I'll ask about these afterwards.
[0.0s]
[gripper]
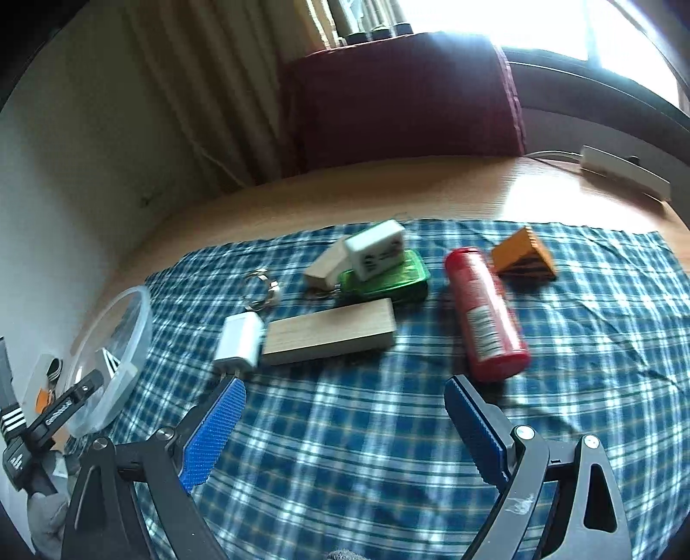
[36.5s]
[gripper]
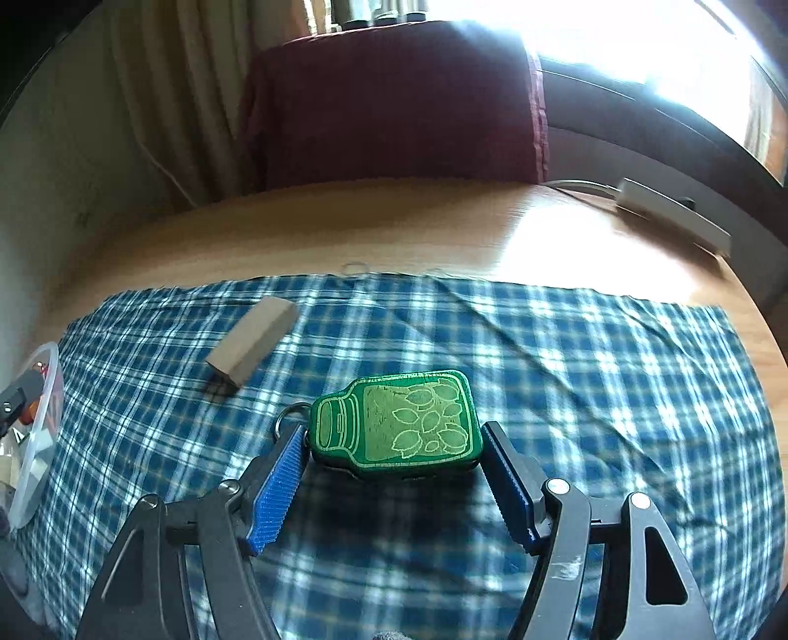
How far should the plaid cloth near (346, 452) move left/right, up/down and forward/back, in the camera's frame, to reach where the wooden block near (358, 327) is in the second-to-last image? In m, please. 0.008 to the right, 0.071 up, 0.037 forward
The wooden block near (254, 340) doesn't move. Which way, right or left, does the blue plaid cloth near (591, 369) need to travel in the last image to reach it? left
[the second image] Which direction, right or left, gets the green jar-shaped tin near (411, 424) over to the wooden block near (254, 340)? left
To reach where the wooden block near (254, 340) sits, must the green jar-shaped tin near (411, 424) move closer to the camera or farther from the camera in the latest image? farther
